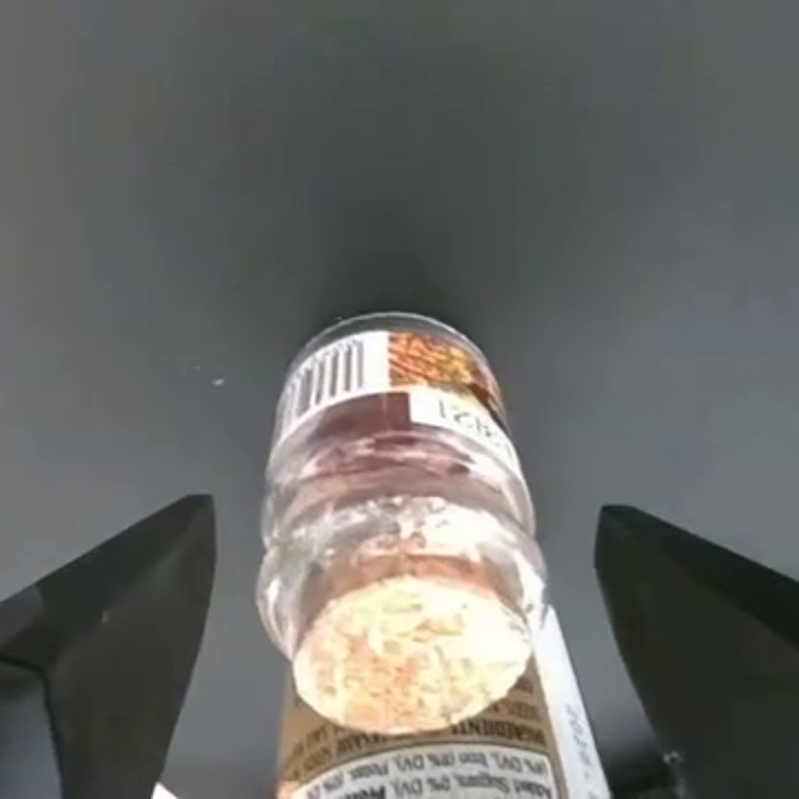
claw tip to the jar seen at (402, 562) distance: 1 inch
